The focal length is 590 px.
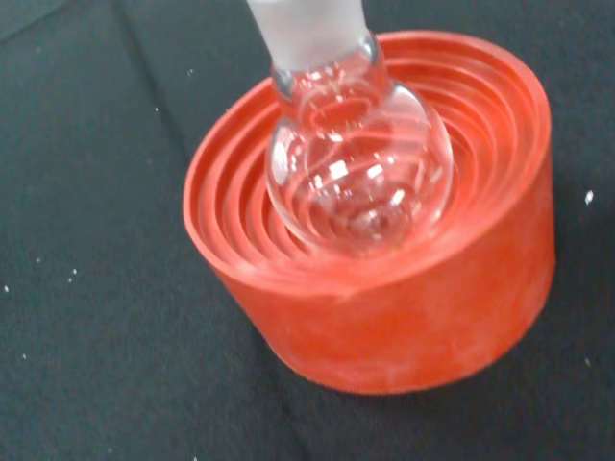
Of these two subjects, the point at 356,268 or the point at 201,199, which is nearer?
the point at 356,268

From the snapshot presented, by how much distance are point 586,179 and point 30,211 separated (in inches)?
8.87

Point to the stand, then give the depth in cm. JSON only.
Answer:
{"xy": [413, 307], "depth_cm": 12.7}

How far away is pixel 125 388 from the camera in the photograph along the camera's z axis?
0.615ft

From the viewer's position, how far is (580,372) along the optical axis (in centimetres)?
14.7

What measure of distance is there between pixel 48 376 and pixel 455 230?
14.7 centimetres

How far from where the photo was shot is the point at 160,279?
0.21 meters

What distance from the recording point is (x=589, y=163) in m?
0.19

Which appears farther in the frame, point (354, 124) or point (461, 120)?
point (461, 120)

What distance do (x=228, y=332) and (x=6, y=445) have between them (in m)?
0.08

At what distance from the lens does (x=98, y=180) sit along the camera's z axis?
0.26m

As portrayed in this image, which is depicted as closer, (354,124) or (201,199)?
(354,124)

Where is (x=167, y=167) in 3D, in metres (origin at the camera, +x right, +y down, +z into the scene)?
(-0.062, -0.028, 0.254)

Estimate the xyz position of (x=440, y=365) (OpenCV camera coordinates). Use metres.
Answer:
(0.032, 0.033, 0.147)

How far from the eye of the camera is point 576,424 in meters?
0.14

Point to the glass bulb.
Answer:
(357,173)

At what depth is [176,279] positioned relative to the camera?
21.1 cm

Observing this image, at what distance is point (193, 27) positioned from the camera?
0.33 meters

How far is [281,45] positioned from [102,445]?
12.8 centimetres
